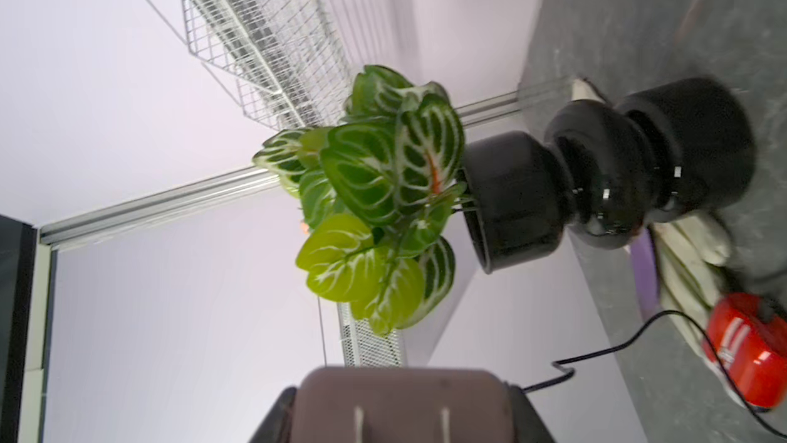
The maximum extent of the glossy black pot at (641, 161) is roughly 18.1 centimetres.
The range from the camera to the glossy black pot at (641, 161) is 26.8 centimetres.
